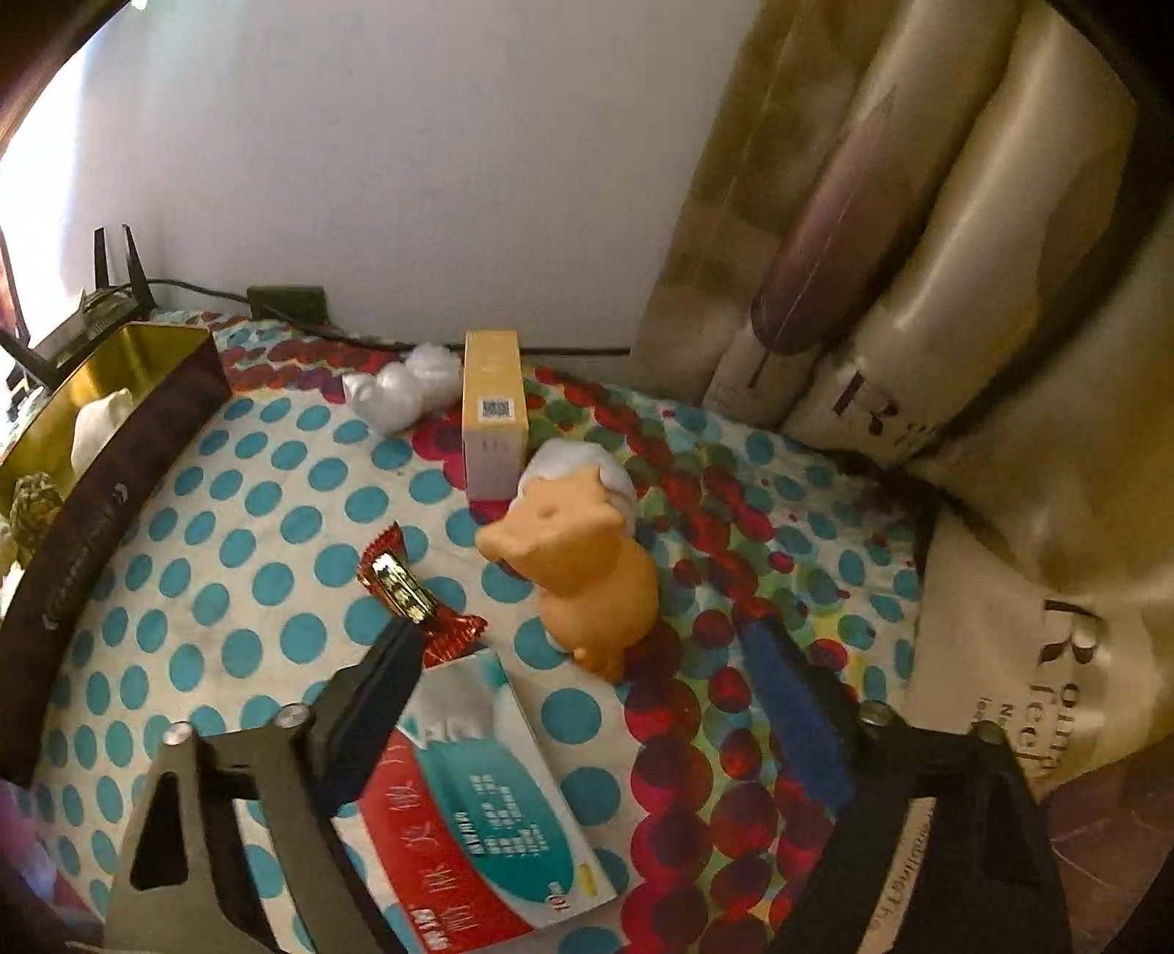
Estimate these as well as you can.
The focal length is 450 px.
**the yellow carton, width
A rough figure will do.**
about 3 centimeters

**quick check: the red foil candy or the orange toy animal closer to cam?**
the orange toy animal

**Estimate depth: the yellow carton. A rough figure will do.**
about 20 centimeters

